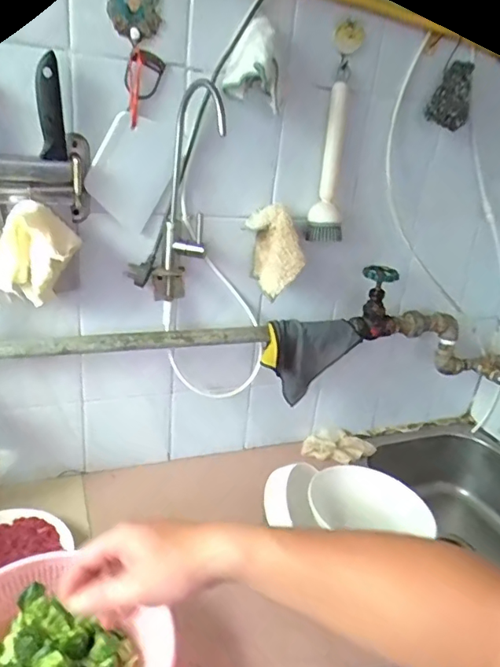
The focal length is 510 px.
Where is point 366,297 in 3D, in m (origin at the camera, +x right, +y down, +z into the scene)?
(0.196, -0.060, 0.861)

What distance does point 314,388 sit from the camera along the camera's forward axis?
3.311 ft

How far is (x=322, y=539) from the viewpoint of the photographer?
405mm

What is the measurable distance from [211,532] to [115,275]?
46.4cm

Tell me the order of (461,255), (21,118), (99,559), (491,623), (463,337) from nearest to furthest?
1. (491,623)
2. (99,559)
3. (21,118)
4. (463,337)
5. (461,255)

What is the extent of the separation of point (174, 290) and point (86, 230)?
0.507ft

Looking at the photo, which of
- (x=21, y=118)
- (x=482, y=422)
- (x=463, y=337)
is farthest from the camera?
(x=482, y=422)

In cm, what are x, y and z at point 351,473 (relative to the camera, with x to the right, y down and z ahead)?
(15.3, 21.3, 77.7)

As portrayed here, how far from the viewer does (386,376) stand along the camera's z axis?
101.3 cm

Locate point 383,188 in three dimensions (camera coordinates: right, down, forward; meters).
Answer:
(0.214, -0.232, 0.821)

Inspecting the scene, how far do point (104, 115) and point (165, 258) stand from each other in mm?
206

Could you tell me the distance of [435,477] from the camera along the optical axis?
1.130 m

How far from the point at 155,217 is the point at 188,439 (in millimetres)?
422

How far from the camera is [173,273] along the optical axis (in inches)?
29.99

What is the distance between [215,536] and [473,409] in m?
0.920

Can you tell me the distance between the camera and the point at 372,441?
1076mm

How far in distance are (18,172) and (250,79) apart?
0.315 m

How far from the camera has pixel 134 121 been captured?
67.3cm

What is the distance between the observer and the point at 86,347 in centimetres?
73.6

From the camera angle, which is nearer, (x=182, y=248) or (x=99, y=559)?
(x=99, y=559)

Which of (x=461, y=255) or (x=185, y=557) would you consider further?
(x=461, y=255)

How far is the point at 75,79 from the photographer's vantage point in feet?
2.097

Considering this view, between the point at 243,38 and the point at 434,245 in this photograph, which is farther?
the point at 434,245
